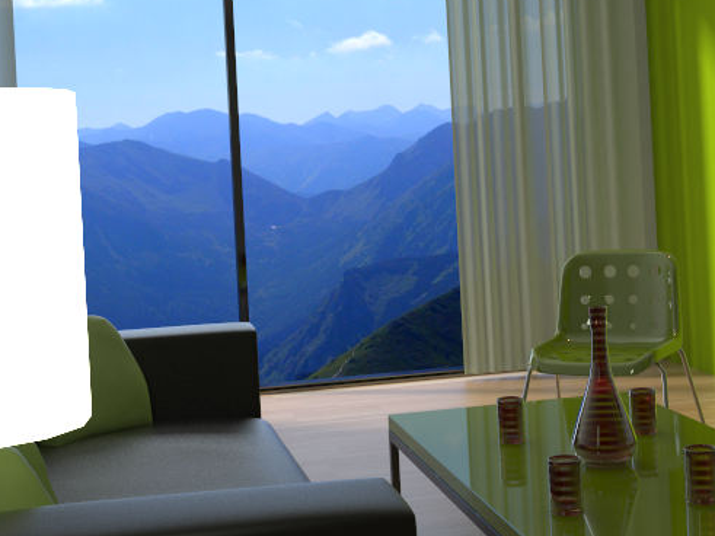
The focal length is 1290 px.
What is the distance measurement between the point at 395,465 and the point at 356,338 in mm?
8831

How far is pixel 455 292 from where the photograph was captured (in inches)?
503

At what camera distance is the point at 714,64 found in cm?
607

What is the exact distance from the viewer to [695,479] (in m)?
2.87

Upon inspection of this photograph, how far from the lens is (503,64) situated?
6574mm

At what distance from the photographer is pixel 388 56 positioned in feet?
41.5

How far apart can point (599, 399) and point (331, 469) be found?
1858mm

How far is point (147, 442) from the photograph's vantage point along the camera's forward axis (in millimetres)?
3716

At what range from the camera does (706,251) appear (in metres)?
6.32

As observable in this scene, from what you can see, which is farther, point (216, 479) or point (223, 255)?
point (223, 255)

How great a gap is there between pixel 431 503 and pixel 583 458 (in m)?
1.19

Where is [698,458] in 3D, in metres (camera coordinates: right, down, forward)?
(0.75, 0.42, 2.86)

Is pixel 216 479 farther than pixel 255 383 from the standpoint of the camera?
No

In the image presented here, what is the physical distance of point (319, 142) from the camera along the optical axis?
12.7 meters

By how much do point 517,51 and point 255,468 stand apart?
12.2 feet

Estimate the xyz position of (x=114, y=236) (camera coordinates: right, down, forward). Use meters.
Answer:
(-2.31, -0.31, 12.46)

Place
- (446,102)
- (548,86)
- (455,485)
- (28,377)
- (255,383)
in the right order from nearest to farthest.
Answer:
1. (28,377)
2. (455,485)
3. (255,383)
4. (548,86)
5. (446,102)

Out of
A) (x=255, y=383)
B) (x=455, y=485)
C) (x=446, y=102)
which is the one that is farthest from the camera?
(x=446, y=102)

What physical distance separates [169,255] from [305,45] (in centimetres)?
243

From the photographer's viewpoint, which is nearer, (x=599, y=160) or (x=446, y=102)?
(x=599, y=160)

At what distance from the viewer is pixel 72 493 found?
3.23m

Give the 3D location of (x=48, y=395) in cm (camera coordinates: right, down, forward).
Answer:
(-35, 14, 149)

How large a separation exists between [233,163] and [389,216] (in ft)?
20.8
